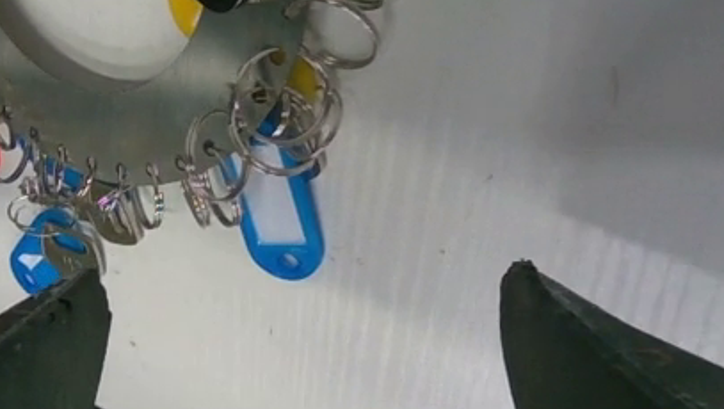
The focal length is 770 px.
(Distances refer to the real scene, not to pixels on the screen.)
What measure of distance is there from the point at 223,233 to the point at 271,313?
0.027m

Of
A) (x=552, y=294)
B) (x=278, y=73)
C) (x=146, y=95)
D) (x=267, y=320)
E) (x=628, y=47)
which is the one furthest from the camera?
(x=267, y=320)

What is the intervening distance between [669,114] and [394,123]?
58 millimetres

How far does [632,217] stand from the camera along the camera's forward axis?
16.0 cm

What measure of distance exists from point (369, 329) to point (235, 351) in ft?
0.169

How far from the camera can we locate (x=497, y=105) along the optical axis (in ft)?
0.538

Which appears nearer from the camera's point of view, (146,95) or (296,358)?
(146,95)

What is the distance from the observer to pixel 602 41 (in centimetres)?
14.9

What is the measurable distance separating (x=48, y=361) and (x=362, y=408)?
124 mm

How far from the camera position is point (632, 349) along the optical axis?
0.330 ft

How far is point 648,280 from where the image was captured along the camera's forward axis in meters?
0.164

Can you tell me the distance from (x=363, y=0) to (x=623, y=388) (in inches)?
4.14

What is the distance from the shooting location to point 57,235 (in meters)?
0.248

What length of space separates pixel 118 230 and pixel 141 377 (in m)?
0.061

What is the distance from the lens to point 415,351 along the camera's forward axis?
20.1 centimetres

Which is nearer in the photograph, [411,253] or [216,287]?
[411,253]

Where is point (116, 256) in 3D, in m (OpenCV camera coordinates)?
(-0.080, 0.017, 0.244)

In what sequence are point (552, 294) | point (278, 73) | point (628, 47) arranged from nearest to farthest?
point (552, 294), point (628, 47), point (278, 73)

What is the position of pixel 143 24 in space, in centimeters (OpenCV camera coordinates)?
(-5.8, -4.8, 19.9)

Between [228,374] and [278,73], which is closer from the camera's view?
[278,73]

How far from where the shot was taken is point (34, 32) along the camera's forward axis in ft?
0.710

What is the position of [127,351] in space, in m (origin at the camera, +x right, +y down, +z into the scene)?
(-0.082, 0.051, 0.262)

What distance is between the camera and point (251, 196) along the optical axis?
0.203m
